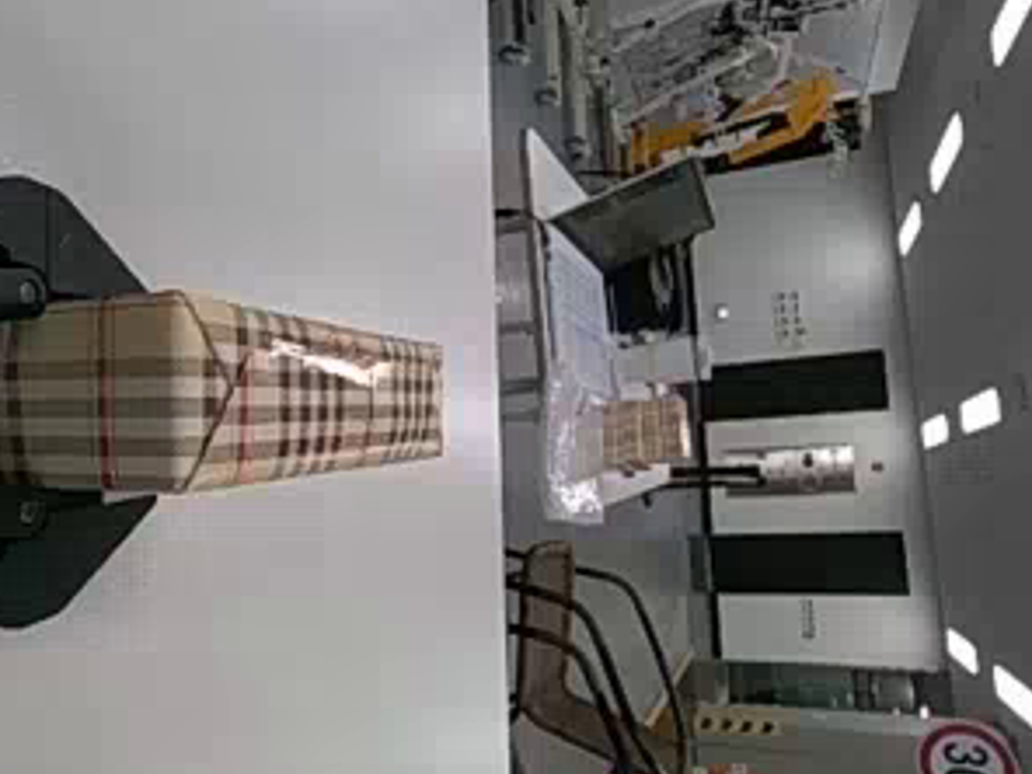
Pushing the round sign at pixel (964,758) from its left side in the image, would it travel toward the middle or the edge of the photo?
The edge

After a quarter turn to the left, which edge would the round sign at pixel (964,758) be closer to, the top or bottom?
Top

